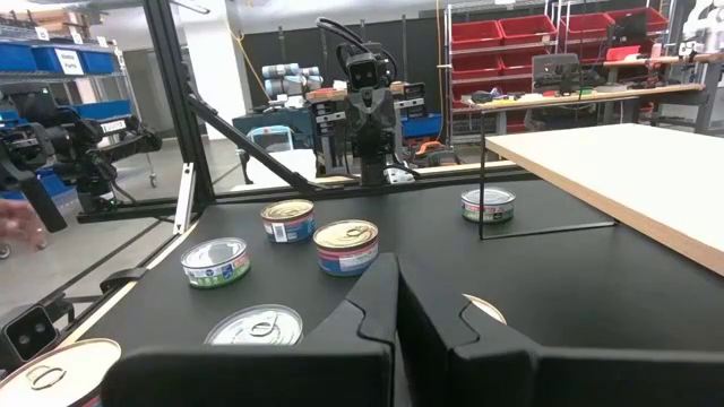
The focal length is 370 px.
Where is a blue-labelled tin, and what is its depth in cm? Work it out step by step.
Position in the image: (287, 215)
Edge pixels: (263, 224), (314, 218)
Size in pixels = sqrt((314 - 263)^2 + (224 - 218)^2) = 51 px
True size ≈ 7.9 cm
Distance from the camera = focal length * true size / size in pixels = 370 * 7.9 / 51 = 57.3 cm
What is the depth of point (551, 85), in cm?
318.2
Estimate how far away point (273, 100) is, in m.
2.82
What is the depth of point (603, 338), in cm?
32.3
